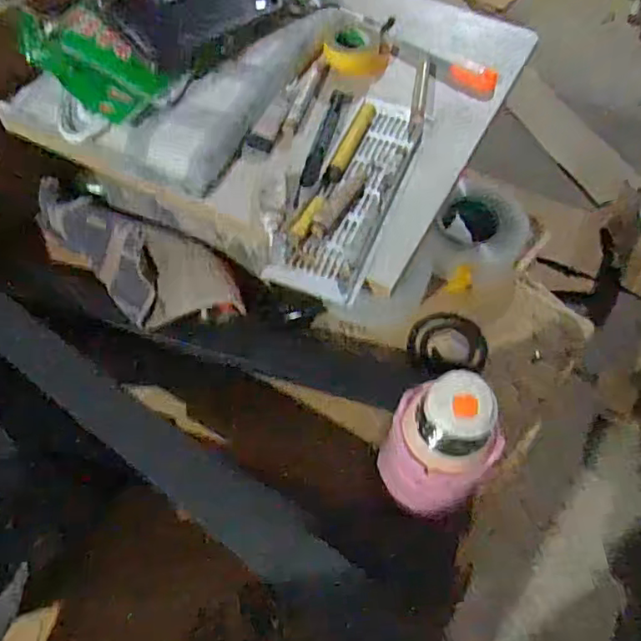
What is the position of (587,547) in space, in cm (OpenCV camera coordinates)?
(57.0, 48.7, 125.0)

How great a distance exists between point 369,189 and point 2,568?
430mm

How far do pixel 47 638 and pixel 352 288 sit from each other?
0.407m

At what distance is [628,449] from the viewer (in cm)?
121.5

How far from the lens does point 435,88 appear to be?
61.1cm

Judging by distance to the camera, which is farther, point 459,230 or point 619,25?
point 619,25

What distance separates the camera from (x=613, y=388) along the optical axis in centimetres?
123.6

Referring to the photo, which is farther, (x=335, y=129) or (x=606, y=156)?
(x=606, y=156)

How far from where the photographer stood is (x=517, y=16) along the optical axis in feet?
7.141

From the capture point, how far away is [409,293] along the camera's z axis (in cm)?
71.0

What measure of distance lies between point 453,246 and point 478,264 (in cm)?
3.8

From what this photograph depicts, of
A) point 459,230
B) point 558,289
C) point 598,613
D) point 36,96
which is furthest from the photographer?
point 558,289

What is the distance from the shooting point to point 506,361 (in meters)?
0.671

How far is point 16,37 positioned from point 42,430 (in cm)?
36.7

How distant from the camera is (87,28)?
55.9 cm

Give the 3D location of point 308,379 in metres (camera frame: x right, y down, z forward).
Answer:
(-0.013, 0.064, 0.632)

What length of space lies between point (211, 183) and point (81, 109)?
5.58 inches

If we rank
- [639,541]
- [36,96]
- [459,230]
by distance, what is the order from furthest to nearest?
[639,541] → [459,230] → [36,96]

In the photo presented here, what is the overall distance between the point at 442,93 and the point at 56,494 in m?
0.555

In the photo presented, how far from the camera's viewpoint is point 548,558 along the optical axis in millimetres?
1284

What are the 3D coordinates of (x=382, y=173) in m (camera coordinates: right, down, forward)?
(0.057, -0.136, 0.540)

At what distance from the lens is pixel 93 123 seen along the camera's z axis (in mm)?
536

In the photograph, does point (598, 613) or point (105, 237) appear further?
point (598, 613)
